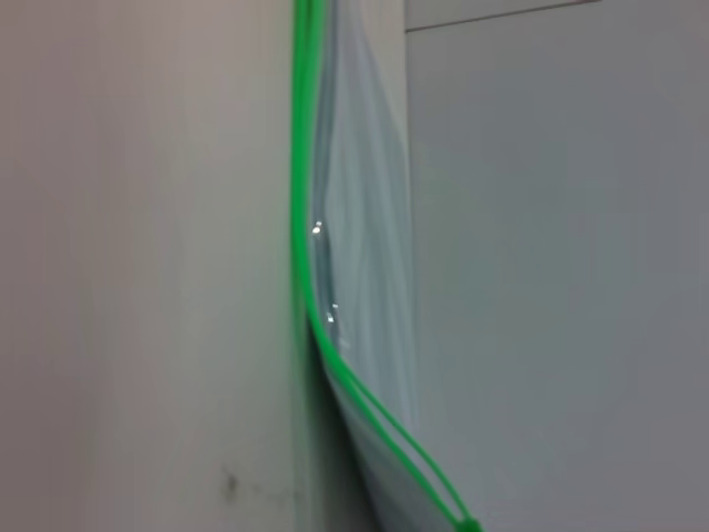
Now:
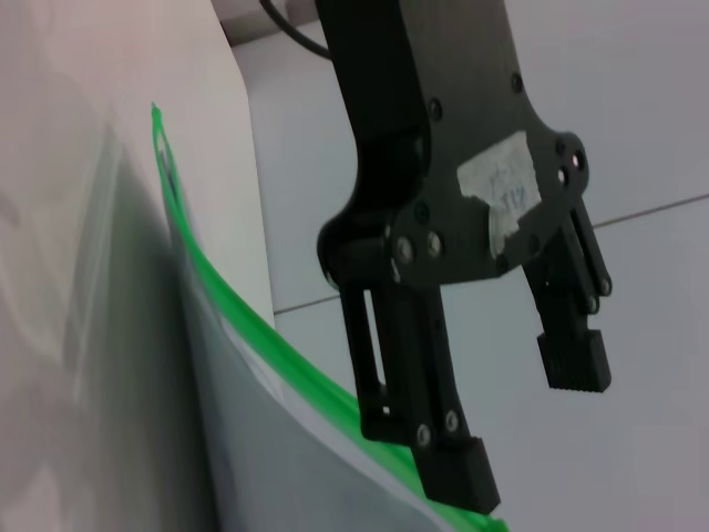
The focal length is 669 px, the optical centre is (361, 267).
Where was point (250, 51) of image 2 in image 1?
out of view
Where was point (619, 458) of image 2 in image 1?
out of view
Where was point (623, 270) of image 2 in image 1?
out of view
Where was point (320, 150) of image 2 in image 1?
out of view
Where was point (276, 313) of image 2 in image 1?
[409, 30]
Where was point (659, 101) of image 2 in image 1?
out of view
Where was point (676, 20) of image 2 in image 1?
out of view
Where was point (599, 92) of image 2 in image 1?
out of view
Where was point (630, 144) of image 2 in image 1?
out of view
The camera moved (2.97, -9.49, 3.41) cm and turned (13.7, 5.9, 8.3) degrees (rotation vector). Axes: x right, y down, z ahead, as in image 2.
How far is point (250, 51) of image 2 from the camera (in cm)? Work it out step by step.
Same point in image 1: out of view, so can't triangulate
Estimated depth: about 74.1 cm
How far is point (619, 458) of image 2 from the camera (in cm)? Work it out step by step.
Same point in image 1: out of view, so can't triangulate
Estimated depth: about 43.7 cm
